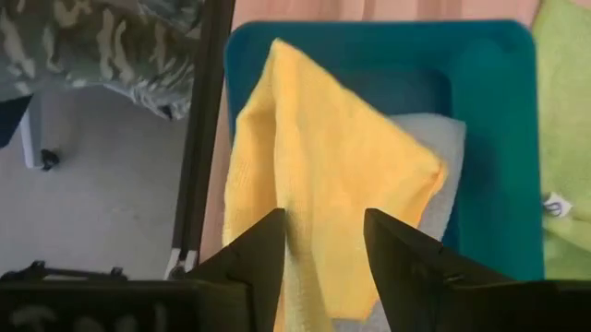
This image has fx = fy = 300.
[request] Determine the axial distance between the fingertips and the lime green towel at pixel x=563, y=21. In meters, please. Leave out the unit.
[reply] 0.186
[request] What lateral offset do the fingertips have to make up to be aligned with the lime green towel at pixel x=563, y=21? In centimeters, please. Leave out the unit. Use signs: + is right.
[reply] +21.6
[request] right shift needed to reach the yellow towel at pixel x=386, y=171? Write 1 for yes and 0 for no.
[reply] 1
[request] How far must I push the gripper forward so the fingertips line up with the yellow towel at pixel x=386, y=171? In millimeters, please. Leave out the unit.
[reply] 72
